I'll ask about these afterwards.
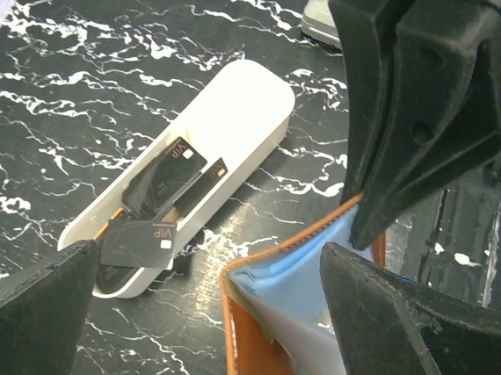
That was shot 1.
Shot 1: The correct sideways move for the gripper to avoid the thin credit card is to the right.
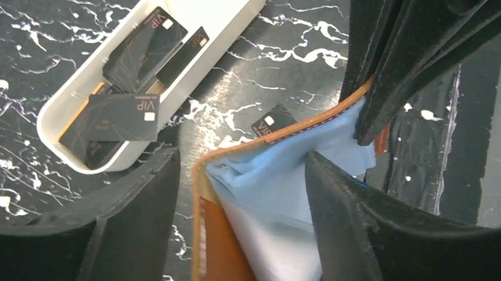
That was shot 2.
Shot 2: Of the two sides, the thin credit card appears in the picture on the left.
